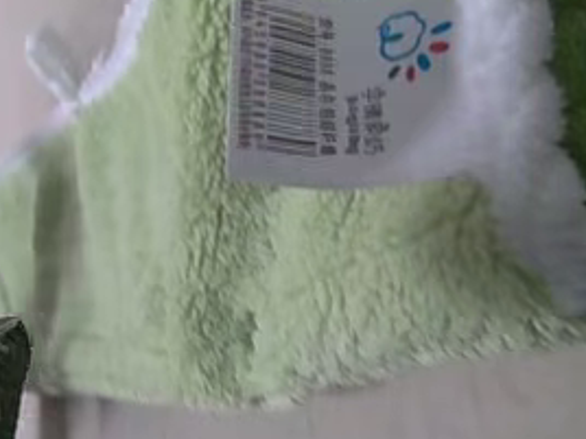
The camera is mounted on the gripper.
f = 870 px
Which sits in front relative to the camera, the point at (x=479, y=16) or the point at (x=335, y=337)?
The point at (x=479, y=16)
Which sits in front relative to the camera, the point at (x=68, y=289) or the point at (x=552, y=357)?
The point at (x=552, y=357)
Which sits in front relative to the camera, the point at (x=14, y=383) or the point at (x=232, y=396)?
The point at (x=14, y=383)
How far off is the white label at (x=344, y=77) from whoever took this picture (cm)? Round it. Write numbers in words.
Eleven centimetres
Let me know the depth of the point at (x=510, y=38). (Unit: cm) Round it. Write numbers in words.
Ten centimetres
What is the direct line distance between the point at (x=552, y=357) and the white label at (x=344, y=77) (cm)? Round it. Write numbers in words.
Four centimetres
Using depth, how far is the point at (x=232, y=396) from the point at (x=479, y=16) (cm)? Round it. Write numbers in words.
Ten centimetres
